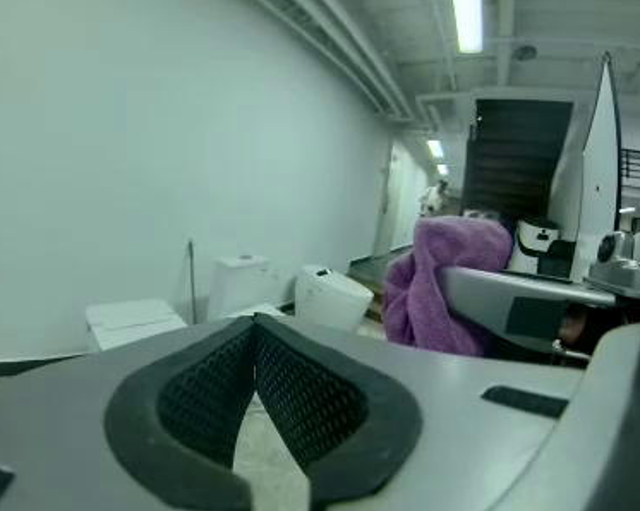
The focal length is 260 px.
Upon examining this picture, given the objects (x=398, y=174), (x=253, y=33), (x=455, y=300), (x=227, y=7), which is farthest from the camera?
(x=398, y=174)

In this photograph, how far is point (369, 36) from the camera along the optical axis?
2.185m

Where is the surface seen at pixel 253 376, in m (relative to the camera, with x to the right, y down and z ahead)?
(-0.026, 0.053, 0.110)

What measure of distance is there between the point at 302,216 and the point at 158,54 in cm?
188.4

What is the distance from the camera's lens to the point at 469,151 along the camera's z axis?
408.7 centimetres

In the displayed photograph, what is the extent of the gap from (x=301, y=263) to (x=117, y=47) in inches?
94.55

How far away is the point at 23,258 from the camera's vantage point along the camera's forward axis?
27.77 inches

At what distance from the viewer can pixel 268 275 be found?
175.7 cm

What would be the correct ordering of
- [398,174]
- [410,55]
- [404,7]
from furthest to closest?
1. [398,174]
2. [410,55]
3. [404,7]

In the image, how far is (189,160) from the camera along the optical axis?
4.353 feet

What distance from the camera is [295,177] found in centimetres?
228.9

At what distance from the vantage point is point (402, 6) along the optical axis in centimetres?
168.0

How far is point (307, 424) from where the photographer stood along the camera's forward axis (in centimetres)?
8.6

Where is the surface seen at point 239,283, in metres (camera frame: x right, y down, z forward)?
(-0.466, 0.180, 1.513)

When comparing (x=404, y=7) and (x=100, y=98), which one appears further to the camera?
(x=404, y=7)

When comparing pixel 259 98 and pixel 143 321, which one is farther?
pixel 259 98

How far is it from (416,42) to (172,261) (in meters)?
3.132

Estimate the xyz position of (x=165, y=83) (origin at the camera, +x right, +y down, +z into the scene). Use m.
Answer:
(-0.807, -0.925, 1.022)

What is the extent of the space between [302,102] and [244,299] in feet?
5.777

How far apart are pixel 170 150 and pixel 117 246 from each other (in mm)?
626

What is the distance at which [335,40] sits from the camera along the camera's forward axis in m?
1.791

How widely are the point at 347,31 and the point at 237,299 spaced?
2358 mm
